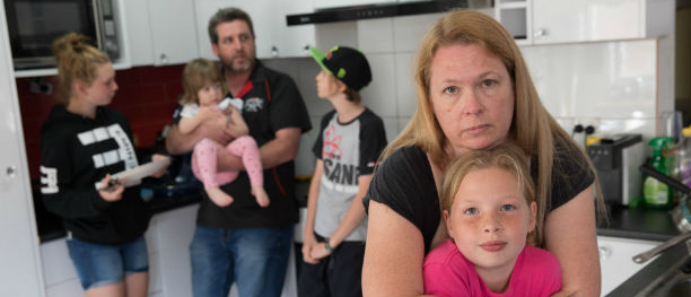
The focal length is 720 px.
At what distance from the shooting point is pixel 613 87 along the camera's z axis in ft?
9.71

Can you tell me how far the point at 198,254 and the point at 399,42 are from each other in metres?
1.37

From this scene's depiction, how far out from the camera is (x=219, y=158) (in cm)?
293

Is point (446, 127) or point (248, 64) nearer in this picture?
point (446, 127)

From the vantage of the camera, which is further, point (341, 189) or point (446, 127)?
point (341, 189)

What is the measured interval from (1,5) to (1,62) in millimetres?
215

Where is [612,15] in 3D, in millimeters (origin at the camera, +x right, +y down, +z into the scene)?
(976, -487, 2621)

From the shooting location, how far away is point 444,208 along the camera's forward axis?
1.31 m

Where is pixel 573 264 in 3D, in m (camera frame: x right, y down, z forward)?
(0.42, 0.21, 1.32)

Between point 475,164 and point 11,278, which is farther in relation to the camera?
point 11,278

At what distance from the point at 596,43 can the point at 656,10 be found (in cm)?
30

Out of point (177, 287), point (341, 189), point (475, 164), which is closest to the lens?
point (475, 164)

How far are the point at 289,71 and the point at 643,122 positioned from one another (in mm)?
1828

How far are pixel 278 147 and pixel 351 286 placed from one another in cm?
68

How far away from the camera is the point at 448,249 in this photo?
4.23 ft

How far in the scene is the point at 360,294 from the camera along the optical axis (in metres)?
2.67

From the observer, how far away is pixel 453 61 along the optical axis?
1279 millimetres

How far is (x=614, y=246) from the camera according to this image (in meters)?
2.62

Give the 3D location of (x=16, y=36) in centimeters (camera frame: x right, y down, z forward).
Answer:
(-129, -44, 284)

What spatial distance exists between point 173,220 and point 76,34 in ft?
3.04

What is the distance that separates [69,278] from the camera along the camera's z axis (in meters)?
2.96

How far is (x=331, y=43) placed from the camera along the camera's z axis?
3470mm

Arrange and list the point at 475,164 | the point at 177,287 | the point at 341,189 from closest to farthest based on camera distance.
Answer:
the point at 475,164 → the point at 341,189 → the point at 177,287
